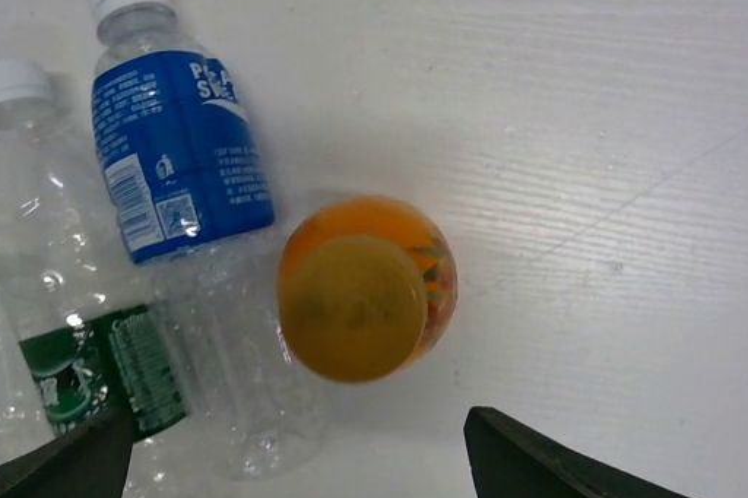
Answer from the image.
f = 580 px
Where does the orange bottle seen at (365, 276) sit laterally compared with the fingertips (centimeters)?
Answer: From here, 1.8 centimeters right.
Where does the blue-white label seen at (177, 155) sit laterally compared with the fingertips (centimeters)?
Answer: From here, 4.3 centimeters left.
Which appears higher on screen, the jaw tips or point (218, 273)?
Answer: Point (218, 273) is higher in the photo.
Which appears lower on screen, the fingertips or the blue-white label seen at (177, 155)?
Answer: The fingertips are lower in the 2D image.
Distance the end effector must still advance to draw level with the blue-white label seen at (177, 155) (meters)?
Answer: Close to 0.105 meters.
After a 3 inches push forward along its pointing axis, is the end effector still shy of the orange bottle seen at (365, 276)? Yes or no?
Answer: No.
